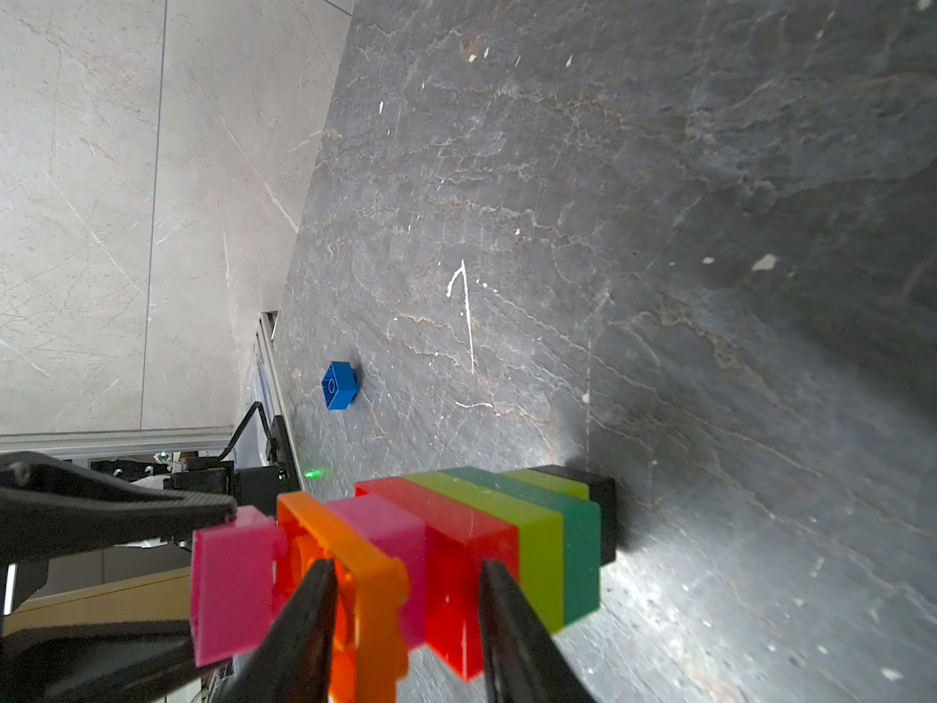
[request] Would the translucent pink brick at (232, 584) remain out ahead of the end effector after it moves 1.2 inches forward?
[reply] no
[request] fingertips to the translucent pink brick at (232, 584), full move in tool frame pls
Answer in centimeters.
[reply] You'd move 5.6 centimeters left, 2.4 centimeters down and 1.5 centimeters forward.
